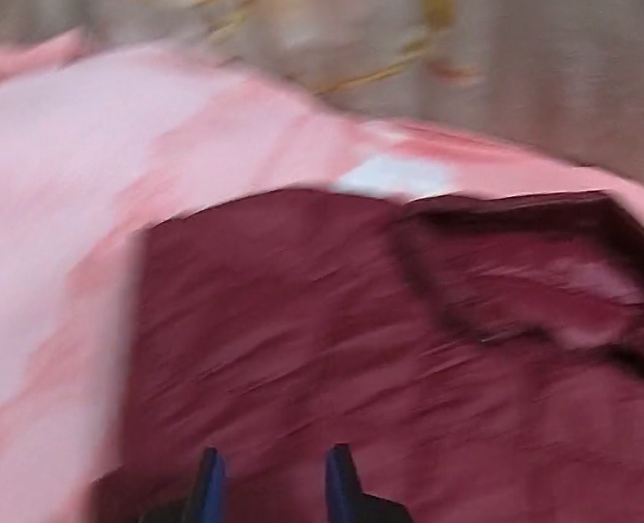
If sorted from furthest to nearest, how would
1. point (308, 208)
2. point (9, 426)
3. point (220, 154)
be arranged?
point (220, 154)
point (308, 208)
point (9, 426)

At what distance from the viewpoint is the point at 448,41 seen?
0.42 metres

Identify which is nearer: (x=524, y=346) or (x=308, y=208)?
(x=524, y=346)

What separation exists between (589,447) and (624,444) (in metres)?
0.03

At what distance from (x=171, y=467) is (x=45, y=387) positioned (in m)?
0.10

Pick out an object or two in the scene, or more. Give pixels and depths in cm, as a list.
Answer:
- maroon shirt (478, 412): 25.9 cm

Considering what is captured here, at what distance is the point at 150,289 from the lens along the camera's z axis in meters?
0.28

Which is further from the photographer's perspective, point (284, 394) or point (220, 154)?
point (220, 154)

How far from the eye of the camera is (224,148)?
38.3 cm

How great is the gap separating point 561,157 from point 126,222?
1.376 ft

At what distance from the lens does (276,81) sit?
0.51 meters

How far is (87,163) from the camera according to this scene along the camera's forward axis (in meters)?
0.33

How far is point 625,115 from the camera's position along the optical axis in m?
0.41

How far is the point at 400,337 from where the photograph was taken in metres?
0.29

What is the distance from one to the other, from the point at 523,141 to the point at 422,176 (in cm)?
13.1

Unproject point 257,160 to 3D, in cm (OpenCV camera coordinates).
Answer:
(-5.0, -8.1, 39.4)

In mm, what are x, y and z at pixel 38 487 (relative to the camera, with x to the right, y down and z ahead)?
(-144, 111, 208)

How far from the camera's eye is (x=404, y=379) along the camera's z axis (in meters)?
0.27
